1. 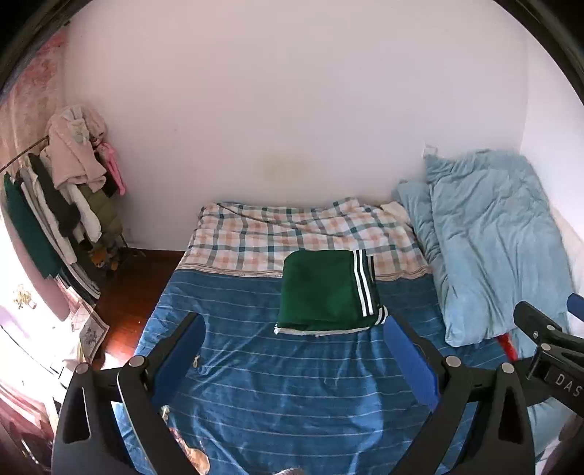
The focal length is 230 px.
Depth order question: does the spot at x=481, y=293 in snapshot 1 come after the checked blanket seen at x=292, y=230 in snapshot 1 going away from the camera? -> No
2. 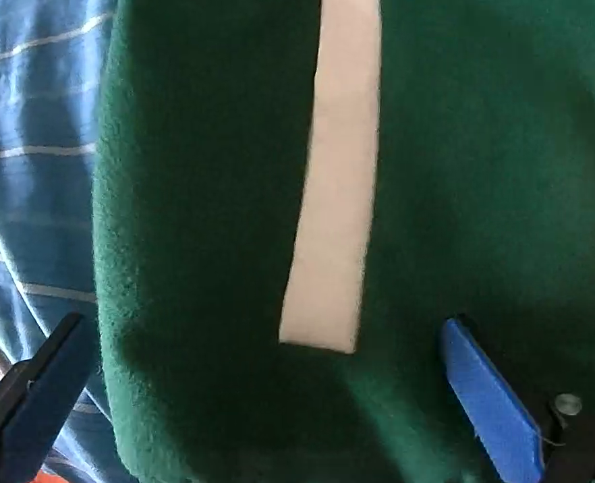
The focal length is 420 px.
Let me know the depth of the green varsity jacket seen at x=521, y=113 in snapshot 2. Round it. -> The green varsity jacket seen at x=521, y=113 in snapshot 2 is at a depth of 12 centimeters.
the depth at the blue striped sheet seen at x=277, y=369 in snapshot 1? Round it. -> Seen from the camera, the blue striped sheet seen at x=277, y=369 in snapshot 1 lies at a depth of 58 centimeters.
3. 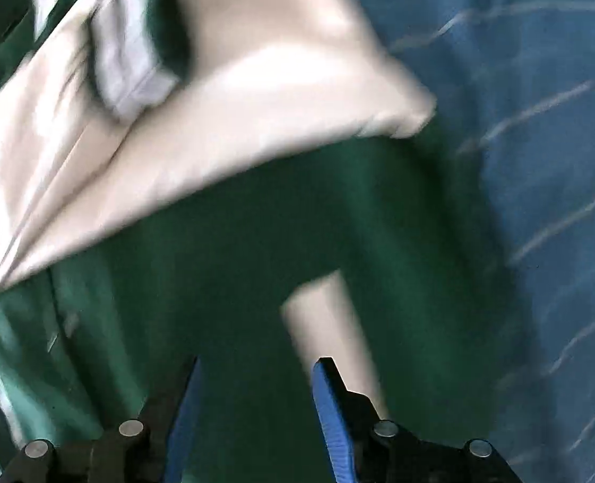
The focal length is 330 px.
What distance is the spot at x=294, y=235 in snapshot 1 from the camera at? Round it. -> The spot at x=294, y=235 in snapshot 1 sits 104 centimeters from the camera.
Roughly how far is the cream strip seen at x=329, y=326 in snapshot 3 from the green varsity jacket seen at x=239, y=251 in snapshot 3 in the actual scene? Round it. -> The straight-line distance between the cream strip seen at x=329, y=326 in snapshot 3 and the green varsity jacket seen at x=239, y=251 in snapshot 3 is 5 centimeters.
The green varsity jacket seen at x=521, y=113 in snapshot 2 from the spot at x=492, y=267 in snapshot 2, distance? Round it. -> The Euclidean distance from the green varsity jacket seen at x=521, y=113 in snapshot 2 to the spot at x=492, y=267 in snapshot 2 measures 5 centimeters.
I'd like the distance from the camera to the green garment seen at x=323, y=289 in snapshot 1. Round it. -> The estimated depth of the green garment seen at x=323, y=289 in snapshot 1 from the camera is 69 centimeters.
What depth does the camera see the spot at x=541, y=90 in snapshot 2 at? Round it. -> The camera sees the spot at x=541, y=90 in snapshot 2 at a depth of 11 centimeters.
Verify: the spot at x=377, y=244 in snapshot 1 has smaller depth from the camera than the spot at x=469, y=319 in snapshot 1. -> No
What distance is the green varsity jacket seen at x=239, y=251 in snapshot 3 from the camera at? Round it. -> The camera sees the green varsity jacket seen at x=239, y=251 in snapshot 3 at a depth of 15 centimeters.
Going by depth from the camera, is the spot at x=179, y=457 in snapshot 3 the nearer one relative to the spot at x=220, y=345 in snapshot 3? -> Yes
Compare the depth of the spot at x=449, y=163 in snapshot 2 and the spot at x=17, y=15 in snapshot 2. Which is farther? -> For the spot at x=449, y=163 in snapshot 2 versus the spot at x=17, y=15 in snapshot 2, the deeper object is the spot at x=17, y=15 in snapshot 2.
